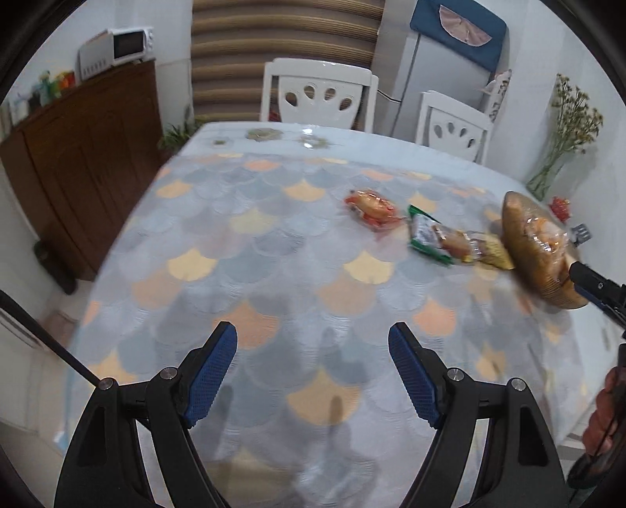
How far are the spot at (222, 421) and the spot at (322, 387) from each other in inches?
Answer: 3.3 in
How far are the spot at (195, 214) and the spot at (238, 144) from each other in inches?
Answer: 9.7 in
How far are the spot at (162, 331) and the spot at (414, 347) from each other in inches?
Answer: 7.9 in
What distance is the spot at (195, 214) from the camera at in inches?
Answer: 10.8 in
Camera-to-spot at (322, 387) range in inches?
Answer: 6.8 in
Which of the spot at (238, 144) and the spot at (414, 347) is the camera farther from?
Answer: the spot at (238, 144)
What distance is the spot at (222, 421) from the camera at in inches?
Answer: 5.7 in
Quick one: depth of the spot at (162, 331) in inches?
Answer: 7.1 in
